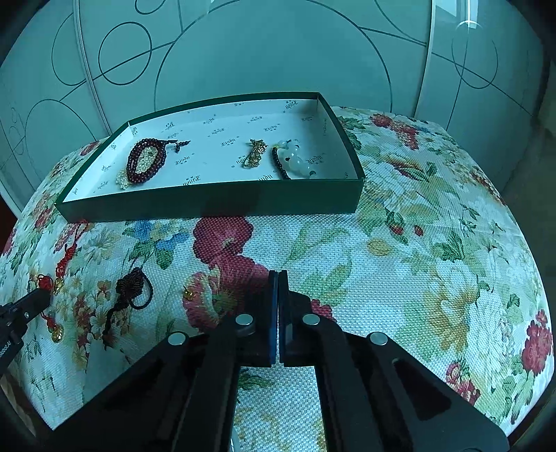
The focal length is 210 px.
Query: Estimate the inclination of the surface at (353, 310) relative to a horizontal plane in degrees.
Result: 0
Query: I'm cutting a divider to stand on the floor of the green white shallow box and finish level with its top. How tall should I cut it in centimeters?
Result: 3
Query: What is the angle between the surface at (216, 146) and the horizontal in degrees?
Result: 0
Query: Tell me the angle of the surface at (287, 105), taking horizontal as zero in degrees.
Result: 82
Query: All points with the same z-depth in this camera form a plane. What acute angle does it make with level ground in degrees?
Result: 39
